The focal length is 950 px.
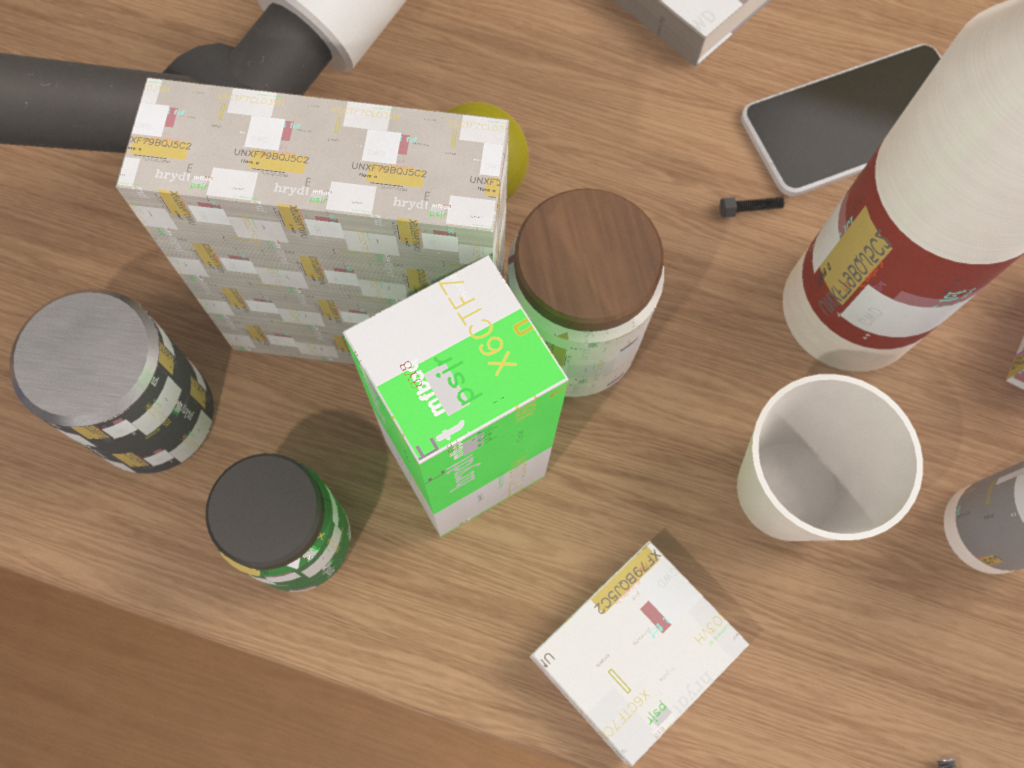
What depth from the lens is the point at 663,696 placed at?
1.662 feet

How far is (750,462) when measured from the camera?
0.503 metres

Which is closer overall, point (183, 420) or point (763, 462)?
point (183, 420)

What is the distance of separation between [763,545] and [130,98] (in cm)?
43.5

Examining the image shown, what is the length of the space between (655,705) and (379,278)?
0.266 m

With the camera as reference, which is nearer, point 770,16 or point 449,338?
point 449,338

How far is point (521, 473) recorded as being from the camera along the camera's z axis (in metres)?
0.524

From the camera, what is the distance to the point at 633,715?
19.81 inches

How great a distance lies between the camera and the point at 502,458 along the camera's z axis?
46.4cm

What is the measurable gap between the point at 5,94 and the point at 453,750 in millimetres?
1062

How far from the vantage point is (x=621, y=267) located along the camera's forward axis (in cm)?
48.7

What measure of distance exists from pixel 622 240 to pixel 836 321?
0.491ft

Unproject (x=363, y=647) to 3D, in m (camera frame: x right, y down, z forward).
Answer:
(-0.084, 0.149, 0.539)

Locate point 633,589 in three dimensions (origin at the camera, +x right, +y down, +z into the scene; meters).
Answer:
(0.067, 0.113, 0.524)

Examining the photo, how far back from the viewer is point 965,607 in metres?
0.554

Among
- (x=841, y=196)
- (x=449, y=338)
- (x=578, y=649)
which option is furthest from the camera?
(x=841, y=196)

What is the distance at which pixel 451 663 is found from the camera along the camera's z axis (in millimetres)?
537
